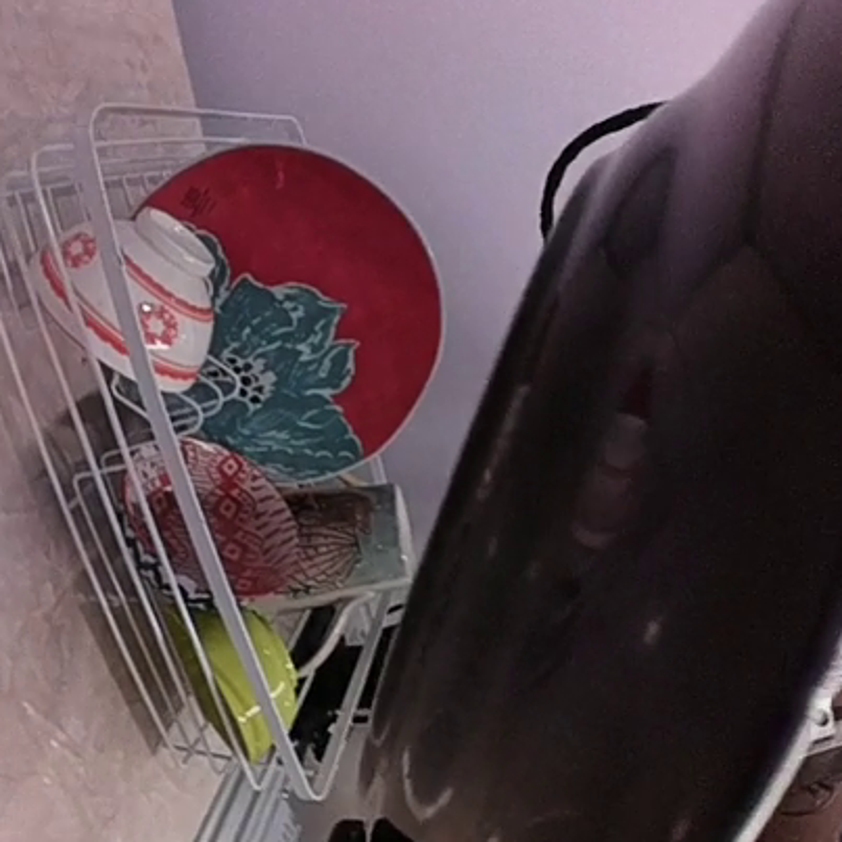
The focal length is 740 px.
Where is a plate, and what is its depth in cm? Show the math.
Pixel: (324, 281)
Opposite edges: (266, 144), (349, 468)
Apparent size = √((349 - 266)² + (468 - 144)²) = 334 px
Actual size ≈ 20.5 cm
Depth = focal length · actual size / apparent size = 740 · 20.5 / 334 = 45.4 cm
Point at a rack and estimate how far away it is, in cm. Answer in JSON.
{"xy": [55, 364], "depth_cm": 38.2}
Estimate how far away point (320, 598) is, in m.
0.497
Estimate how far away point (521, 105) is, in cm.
63.3
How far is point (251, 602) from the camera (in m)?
0.447
